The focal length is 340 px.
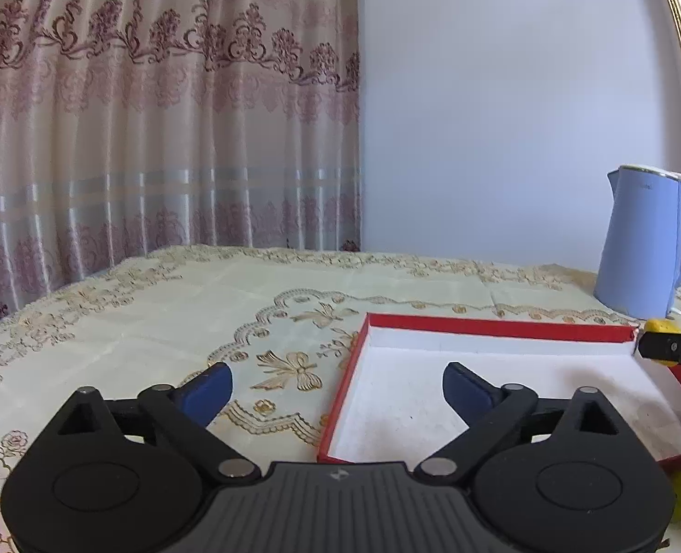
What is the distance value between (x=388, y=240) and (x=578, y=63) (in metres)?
1.011

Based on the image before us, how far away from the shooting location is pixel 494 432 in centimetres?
6.9

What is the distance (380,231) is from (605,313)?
1.057 m

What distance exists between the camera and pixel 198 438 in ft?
0.232

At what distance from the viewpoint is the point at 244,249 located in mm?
698

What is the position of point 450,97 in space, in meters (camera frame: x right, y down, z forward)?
(0.395, -0.648, 1.083)

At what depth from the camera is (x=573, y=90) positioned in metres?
0.797

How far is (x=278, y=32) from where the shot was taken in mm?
927

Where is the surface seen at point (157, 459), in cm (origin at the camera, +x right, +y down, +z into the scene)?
(-3.9, 3.9, 5.8)

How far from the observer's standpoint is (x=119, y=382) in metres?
0.252

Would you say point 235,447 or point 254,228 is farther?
point 254,228

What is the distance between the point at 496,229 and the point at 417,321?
96.4 cm

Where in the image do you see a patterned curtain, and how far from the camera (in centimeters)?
(157, 138), 78.8 centimeters

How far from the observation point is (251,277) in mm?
537

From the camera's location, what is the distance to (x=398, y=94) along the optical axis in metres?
1.190

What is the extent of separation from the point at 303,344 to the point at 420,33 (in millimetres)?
1281

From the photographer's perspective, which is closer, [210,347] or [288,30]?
[210,347]

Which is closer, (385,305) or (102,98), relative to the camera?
(385,305)
